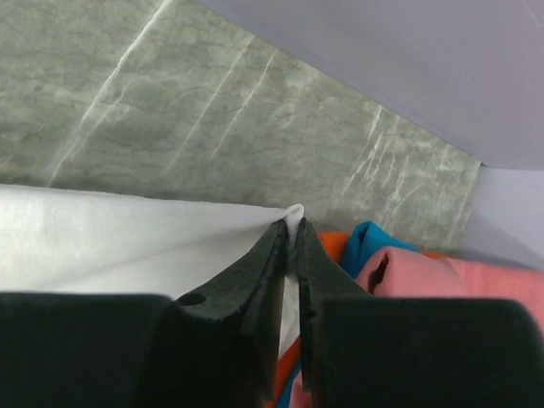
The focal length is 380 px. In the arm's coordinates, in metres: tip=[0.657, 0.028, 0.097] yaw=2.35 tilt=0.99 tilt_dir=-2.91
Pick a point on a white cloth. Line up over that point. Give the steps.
White cloth: pixel (58, 242)
Spot straight below the gripper: (214, 208)
Offset right in the image: about -0.073 m
Offset up in the image: about -0.009 m
Image right, in the arm's axes = (cos(yaw), sin(yaw)) = (cos(2.35), sin(2.35)) = (-0.703, 0.711)
Image up, in the arm's axes = (-sin(yaw), cos(yaw)) = (-0.711, -0.703)
Move = offset right * image right + offset up * image up = -0.073 * (-0.703, 0.711) + (-0.009) * (-0.711, -0.703) = (0.058, -0.046) m
New position = tip + move = (0.657, 0.028) + (0.058, -0.046) = (0.715, -0.018) m
Distance to move = sqrt(0.058^2 + (-0.046)^2) = 0.074 m
Lined up to begin with (within 0.02 m)? 0.074 >= 0.02, so no
